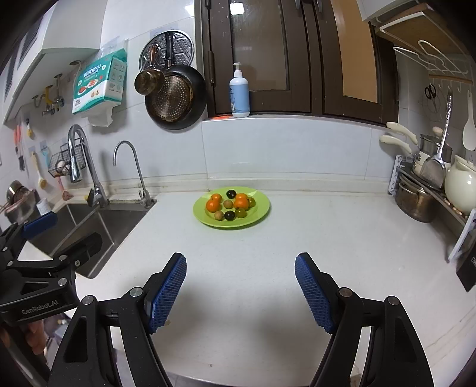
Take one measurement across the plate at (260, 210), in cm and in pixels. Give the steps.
True span ≈ 21.6 cm
Opposite edges: (193, 207), (269, 207)
Span in pixels = 269 − 193 = 76 px
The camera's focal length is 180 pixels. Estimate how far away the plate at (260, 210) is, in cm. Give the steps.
Distance = focal length × true span / span in pixels = 180 × 21.6 / 76 = 51.2 cm
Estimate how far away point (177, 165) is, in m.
0.626
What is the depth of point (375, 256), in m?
0.324
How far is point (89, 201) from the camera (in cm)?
55.6
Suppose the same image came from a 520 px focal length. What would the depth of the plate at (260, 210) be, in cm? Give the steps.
Distance = focal length × true span / span in pixels = 520 × 21.6 / 76 = 147.8 cm
